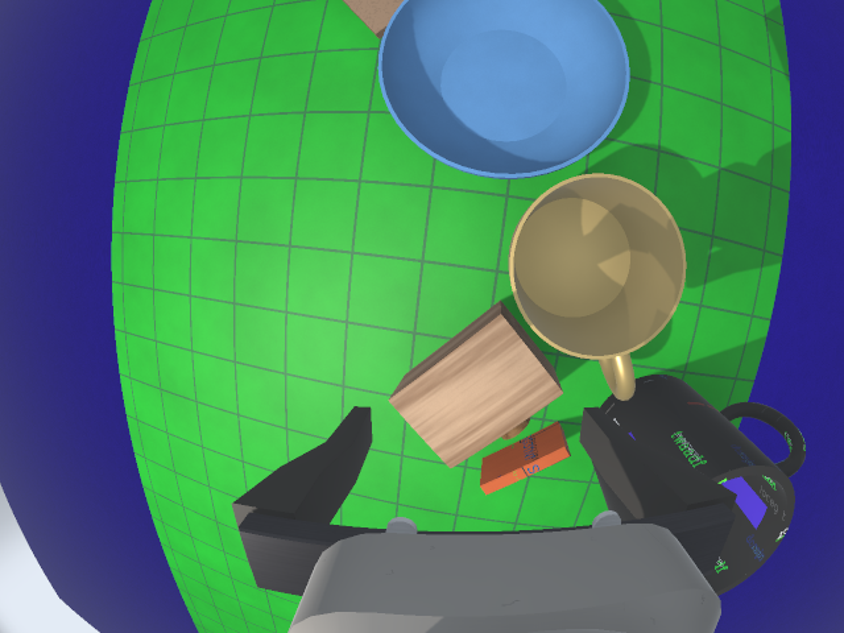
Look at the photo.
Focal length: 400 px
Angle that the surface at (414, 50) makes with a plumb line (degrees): 41
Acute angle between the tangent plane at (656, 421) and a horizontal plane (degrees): 90
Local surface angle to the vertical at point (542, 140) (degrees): 57
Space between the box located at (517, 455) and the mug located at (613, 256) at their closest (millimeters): 43
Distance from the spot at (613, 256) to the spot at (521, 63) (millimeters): 132
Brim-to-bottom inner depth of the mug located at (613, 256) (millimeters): 68
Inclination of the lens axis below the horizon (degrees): 74
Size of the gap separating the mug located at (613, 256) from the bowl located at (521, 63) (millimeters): 9
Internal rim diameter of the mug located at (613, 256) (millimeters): 78
